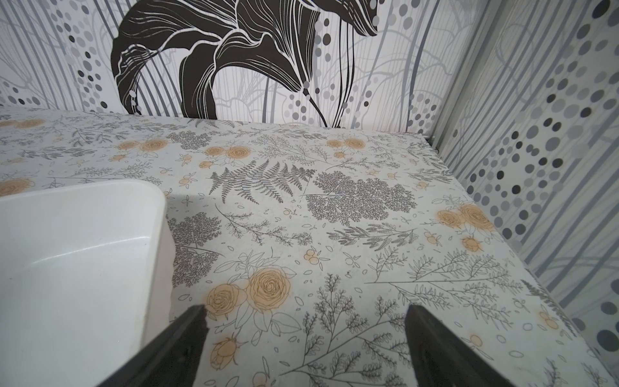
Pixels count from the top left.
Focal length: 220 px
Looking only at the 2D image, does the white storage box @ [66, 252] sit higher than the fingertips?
yes
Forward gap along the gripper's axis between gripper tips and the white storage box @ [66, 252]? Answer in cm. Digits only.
9.7
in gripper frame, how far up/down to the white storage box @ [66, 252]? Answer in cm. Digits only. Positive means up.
-5.1
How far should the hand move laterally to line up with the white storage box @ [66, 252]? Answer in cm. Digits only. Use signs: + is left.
+23.0
